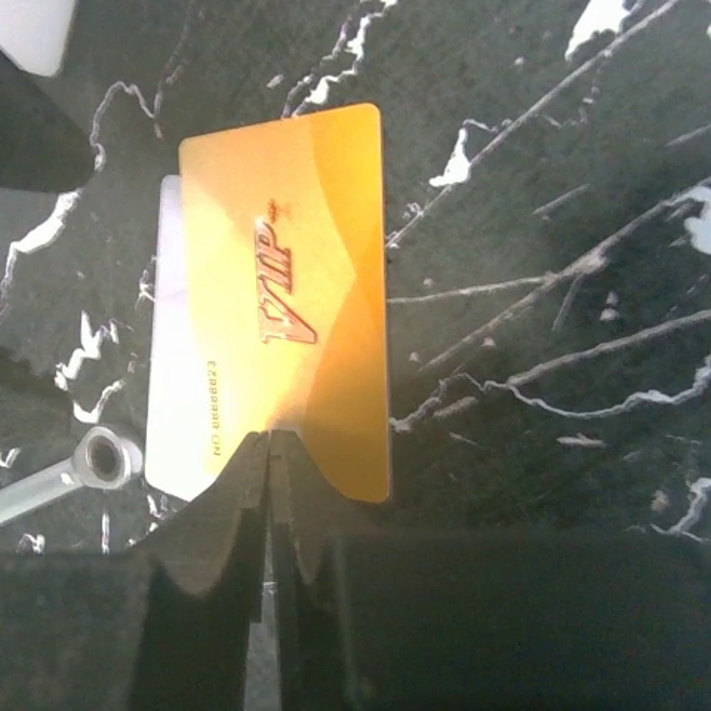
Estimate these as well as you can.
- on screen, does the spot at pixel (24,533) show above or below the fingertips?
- Below.
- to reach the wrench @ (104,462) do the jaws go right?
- No.
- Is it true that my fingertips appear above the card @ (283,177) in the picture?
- No.
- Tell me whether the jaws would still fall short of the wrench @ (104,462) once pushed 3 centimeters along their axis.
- No.
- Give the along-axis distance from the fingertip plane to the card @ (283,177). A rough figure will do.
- 0.04 meters.
